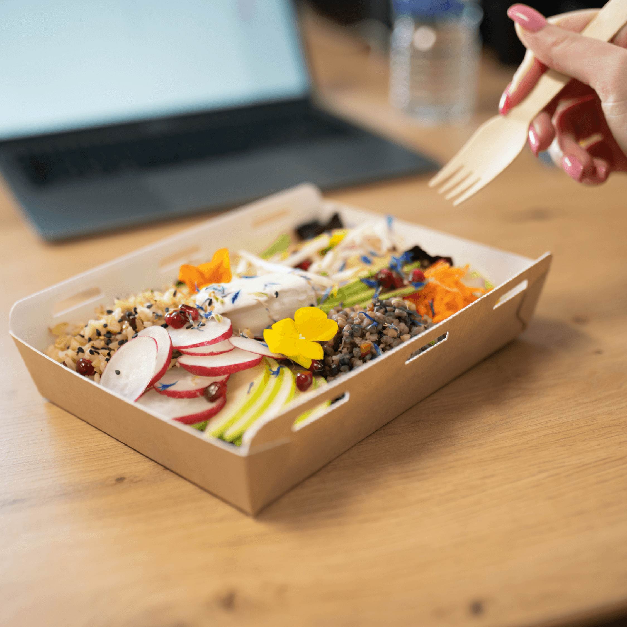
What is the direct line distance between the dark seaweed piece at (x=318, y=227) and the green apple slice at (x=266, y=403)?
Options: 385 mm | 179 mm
179 mm
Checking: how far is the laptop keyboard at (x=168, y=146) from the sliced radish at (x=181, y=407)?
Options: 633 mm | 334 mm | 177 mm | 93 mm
334 mm
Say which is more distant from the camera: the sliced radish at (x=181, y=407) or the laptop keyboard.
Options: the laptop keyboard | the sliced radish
the laptop keyboard
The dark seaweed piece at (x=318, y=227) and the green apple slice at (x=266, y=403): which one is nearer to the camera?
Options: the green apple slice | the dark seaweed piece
the green apple slice
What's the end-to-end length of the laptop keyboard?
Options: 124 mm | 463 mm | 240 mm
240 mm
